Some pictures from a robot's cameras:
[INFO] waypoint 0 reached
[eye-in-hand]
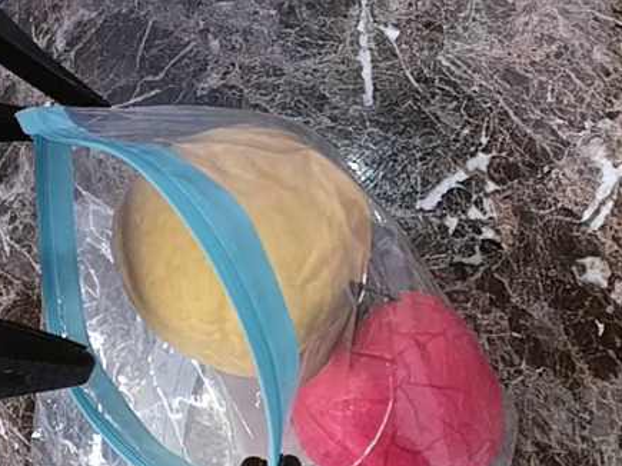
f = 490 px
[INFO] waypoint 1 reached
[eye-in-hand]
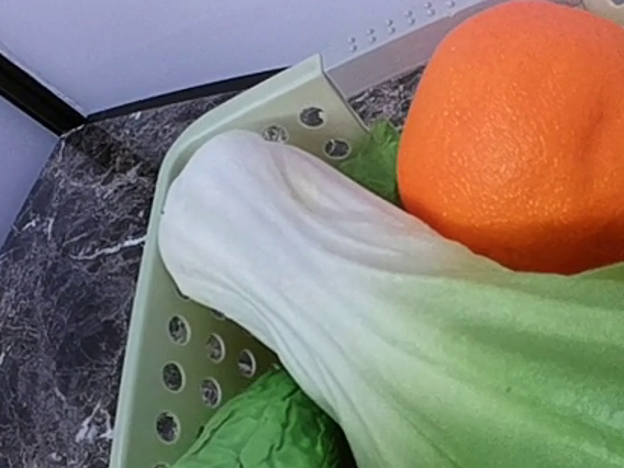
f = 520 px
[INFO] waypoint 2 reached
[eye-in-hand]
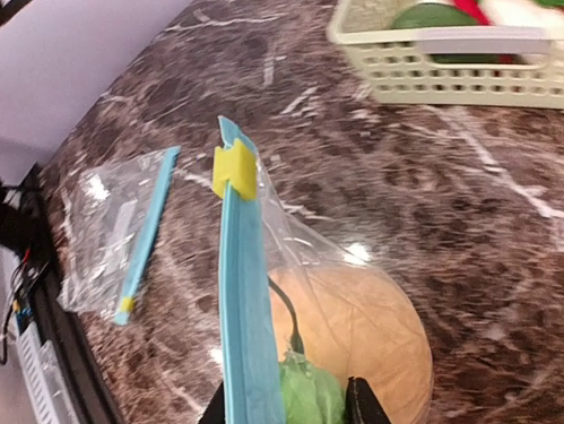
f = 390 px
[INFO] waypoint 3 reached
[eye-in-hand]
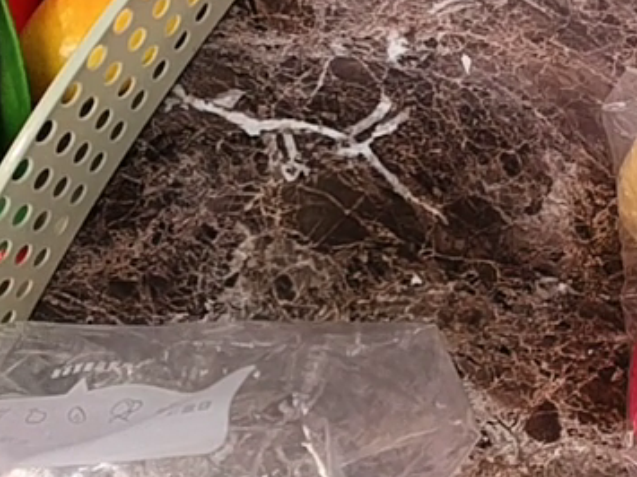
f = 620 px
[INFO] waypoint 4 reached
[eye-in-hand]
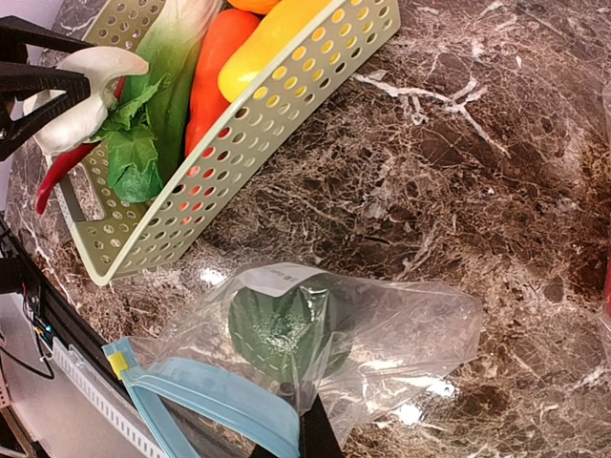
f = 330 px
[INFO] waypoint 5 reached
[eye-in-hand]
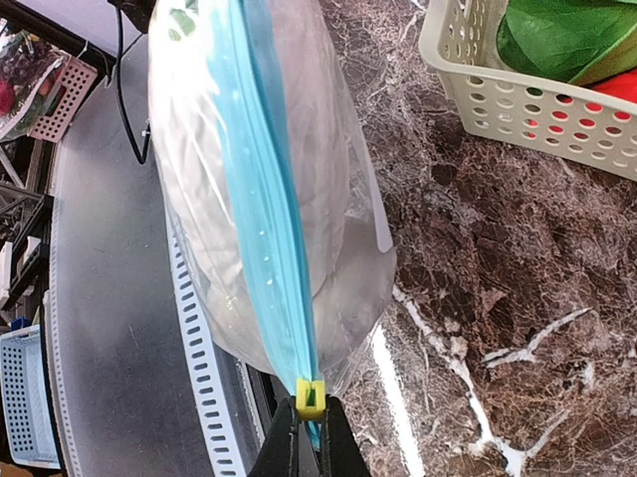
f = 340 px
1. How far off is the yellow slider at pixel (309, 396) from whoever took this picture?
85 millimeters.
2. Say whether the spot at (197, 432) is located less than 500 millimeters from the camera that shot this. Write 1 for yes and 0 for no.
1
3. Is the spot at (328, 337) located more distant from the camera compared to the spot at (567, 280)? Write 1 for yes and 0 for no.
0
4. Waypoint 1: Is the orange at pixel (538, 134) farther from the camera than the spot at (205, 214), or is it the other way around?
The spot at (205, 214).
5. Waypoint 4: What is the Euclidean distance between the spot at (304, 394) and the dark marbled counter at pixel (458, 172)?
168 millimeters.
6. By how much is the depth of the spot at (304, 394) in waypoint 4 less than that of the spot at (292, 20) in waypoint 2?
351 millimeters.
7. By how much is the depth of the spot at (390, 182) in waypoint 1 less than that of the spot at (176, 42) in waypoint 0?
128 millimeters.
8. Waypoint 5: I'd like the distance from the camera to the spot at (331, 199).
85 millimeters.
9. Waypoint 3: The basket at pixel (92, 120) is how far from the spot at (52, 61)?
29 millimeters.
